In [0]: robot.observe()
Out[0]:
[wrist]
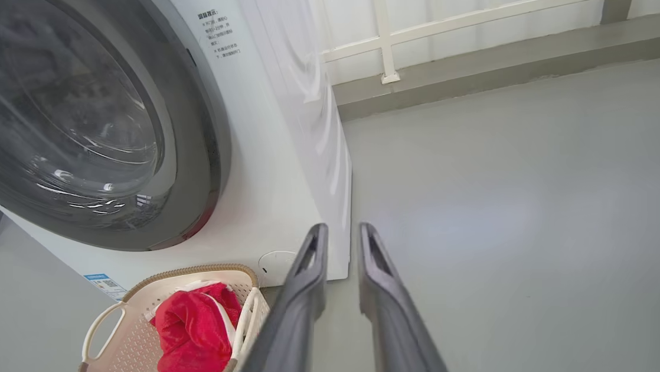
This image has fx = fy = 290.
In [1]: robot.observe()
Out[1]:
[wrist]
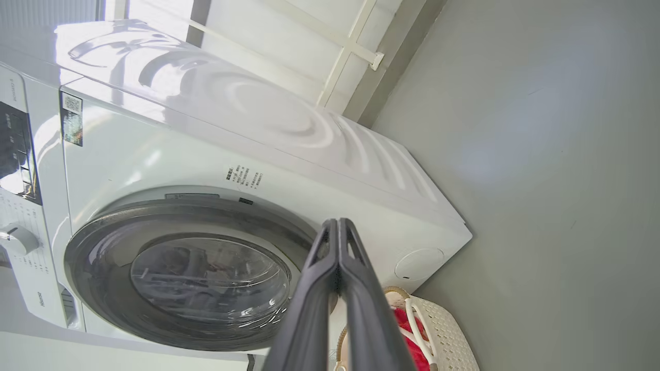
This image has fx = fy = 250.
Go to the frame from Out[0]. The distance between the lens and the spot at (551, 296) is forty-eight centimetres.
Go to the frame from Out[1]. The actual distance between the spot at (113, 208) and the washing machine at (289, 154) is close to twenty-seven centimetres.
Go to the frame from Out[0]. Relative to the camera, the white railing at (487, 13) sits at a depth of one hundred fourteen centimetres.
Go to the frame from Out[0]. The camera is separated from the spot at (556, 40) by one hundred seventeen centimetres.
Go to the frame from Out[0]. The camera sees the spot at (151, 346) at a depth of fifty-six centimetres.
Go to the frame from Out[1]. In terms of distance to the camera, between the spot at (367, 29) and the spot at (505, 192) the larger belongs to the spot at (367, 29).
